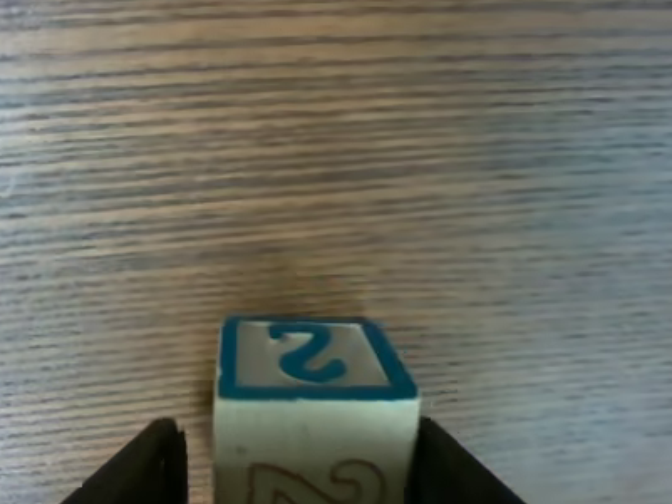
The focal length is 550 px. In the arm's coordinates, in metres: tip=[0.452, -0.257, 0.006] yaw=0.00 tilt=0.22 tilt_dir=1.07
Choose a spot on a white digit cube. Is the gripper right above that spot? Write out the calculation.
White digit cube: at (317, 397)
Where the gripper would land: (293, 446)
Error right in the image ≈ 0.002 m
Error up in the image ≈ 0.017 m
Image right, in the arm's axes = (cos(yaw), sin(yaw)) = (cos(0.00), sin(0.00)) = (1.000, 0.000)
Image up, in the arm's axes = (-sin(yaw), cos(yaw)) = (0.000, 1.000)
Move = error right · image right + error up · image up = 0.002 · (1.000, 0.000) + 0.017 · (0.000, 1.000) = (0.002, 0.017) m
Target = tip + move = (0.452, -0.257) + (0.002, 0.017) = (0.454, -0.240) m
Length of the move = √(0.002² + 0.017²) = 0.017 m
Lined up (within 0.02 m)? 0.017 < 0.02, so yes
